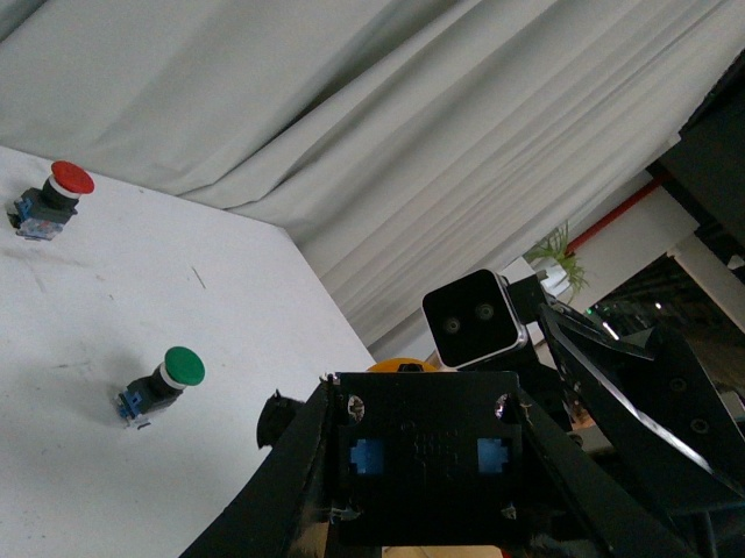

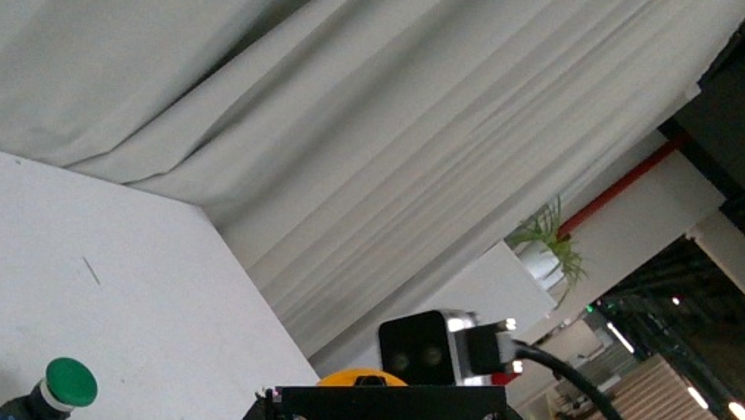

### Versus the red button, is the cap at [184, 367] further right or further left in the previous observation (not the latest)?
right

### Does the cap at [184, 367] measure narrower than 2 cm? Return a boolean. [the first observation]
false

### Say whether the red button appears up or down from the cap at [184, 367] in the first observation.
up

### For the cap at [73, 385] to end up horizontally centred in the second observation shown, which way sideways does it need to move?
right

